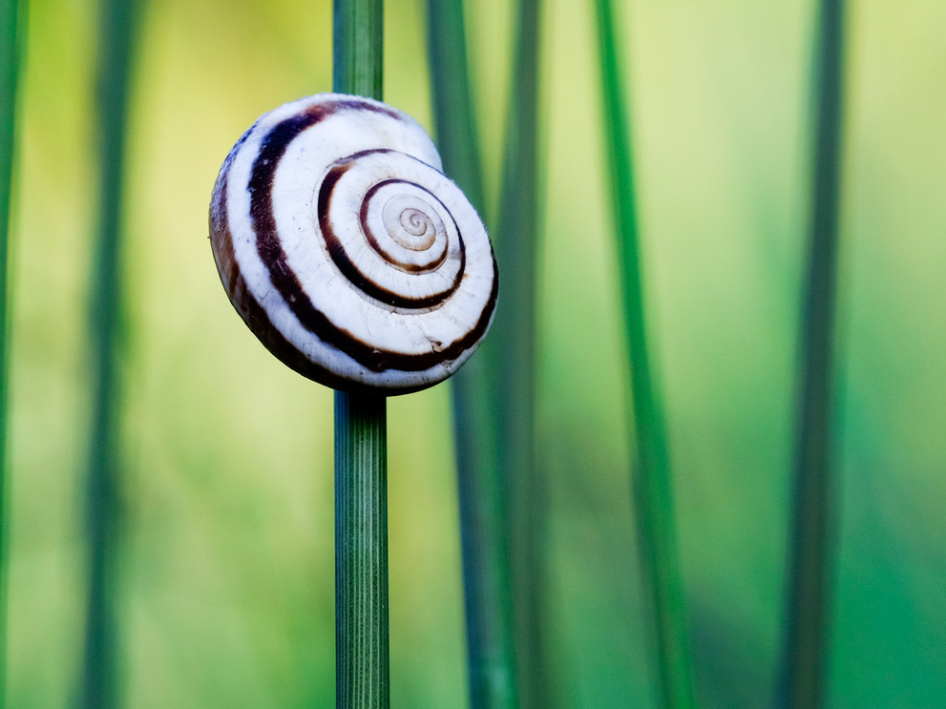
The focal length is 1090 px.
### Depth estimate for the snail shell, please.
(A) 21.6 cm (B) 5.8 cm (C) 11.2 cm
(B)

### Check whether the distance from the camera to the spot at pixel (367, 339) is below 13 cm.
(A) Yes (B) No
(A)

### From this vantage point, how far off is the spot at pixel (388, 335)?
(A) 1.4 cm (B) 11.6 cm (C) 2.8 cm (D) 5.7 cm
(D)

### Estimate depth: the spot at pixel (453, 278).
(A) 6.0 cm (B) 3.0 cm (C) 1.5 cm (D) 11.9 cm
(A)

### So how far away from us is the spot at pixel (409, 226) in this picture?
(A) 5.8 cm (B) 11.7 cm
(A)

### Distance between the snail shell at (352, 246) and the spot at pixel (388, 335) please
0.5 cm

